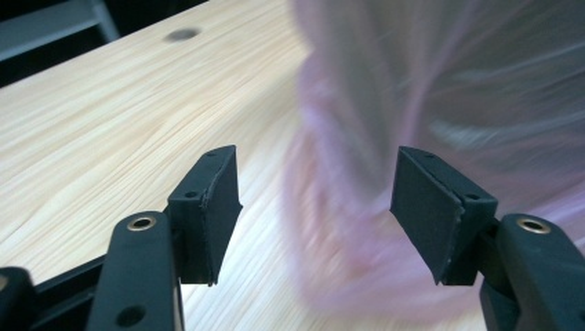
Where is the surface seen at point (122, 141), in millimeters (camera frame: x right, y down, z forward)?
(-155, -22, 270)

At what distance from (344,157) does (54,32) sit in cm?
207.9

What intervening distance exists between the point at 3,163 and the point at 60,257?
0.14 meters

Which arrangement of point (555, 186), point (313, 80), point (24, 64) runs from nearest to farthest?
1. point (555, 186)
2. point (313, 80)
3. point (24, 64)

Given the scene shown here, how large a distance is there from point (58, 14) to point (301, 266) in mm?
2131

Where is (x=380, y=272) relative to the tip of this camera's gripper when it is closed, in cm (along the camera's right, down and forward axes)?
(4.0, 5.8, 5.7)

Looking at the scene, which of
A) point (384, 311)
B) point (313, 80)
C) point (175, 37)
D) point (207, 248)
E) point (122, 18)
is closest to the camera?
point (207, 248)

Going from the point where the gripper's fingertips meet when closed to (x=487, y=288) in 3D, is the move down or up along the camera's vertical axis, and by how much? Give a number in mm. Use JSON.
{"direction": "down", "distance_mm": 27}

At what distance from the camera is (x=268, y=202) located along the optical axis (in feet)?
0.69

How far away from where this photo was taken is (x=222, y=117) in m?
0.28

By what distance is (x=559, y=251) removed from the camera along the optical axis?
0.06m

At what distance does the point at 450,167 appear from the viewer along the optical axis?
0.09m

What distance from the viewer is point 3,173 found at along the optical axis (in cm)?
25.2

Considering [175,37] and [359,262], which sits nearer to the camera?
[359,262]

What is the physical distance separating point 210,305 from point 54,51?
7.673 feet

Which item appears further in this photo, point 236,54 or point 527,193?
point 236,54

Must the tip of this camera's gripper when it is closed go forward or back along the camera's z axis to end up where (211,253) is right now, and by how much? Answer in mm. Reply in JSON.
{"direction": "back", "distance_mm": 33}

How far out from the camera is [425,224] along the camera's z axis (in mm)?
87

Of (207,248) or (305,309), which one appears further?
(305,309)

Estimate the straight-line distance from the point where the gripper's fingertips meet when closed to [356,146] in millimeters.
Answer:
136

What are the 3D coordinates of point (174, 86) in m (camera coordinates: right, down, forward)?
(-0.133, -0.090, 0.336)

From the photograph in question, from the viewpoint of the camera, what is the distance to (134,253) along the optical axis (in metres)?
0.06

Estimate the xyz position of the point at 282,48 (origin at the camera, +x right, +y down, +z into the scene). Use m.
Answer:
(-0.013, -0.150, 0.383)

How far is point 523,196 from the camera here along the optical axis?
196 millimetres

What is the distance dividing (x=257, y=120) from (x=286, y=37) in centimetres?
18.7

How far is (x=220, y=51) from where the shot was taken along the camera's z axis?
0.39 metres

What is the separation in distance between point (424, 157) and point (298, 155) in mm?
150
